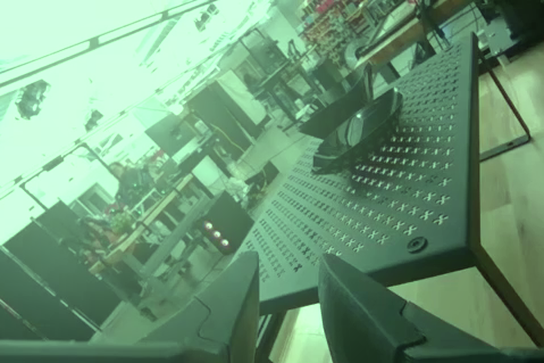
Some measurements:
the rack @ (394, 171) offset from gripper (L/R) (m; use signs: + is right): +0.082
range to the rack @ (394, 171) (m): 0.255
